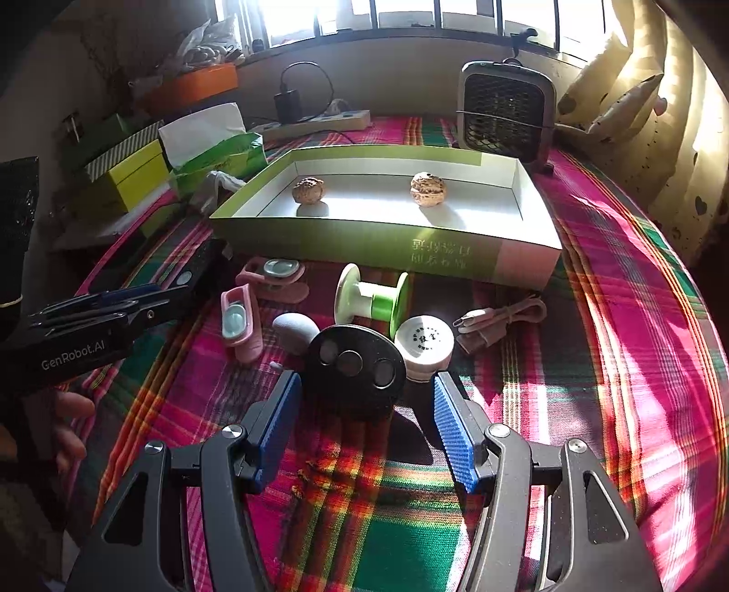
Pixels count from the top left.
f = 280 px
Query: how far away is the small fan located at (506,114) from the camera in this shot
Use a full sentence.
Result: Measured from the camera, the small fan located at (506,114) is 223 mm away.
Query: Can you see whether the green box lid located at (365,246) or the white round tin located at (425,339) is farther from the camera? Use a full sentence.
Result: Comparing the white round tin located at (425,339) and the green box lid located at (365,246), the more distant object is the green box lid.
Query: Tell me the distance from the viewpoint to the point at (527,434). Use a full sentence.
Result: In this image, the depth of the point at (527,434) is roughly 101 mm.
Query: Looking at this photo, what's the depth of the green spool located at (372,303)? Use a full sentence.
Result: The green spool located at (372,303) appears at a camera distance of 130 mm.
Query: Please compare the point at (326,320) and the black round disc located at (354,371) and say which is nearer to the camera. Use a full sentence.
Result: Weighing the point at (326,320) against the black round disc located at (354,371) for camera distance, the nearer is the black round disc located at (354,371).
